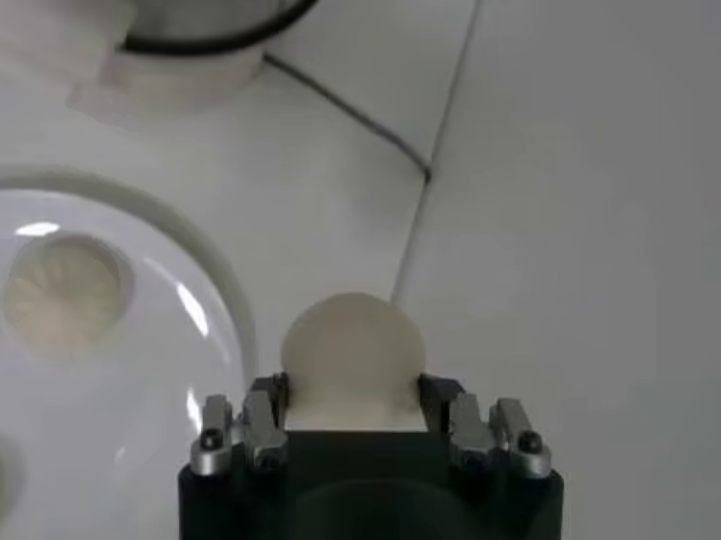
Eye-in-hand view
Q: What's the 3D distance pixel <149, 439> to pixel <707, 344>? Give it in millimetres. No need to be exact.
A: 848 mm.
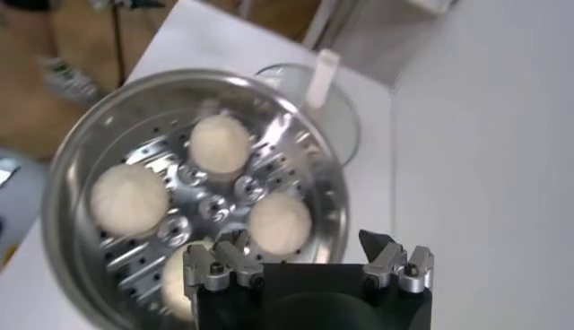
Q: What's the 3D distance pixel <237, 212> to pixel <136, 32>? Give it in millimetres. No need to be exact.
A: 1617 mm.
